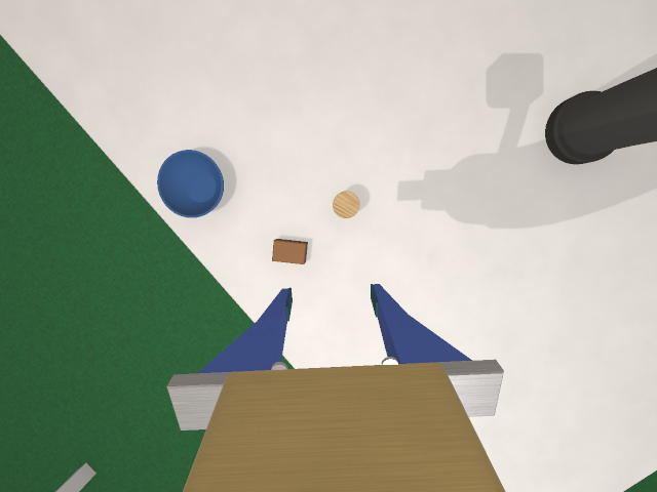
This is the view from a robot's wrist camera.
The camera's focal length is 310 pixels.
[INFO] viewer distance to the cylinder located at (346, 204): 39.3 cm
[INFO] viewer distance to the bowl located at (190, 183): 44.4 cm
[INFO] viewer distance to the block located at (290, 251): 42.7 cm
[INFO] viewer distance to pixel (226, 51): 42.6 cm
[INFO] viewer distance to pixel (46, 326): 114.9 cm
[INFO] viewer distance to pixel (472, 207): 43.4 cm
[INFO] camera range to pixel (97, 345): 114.8 cm
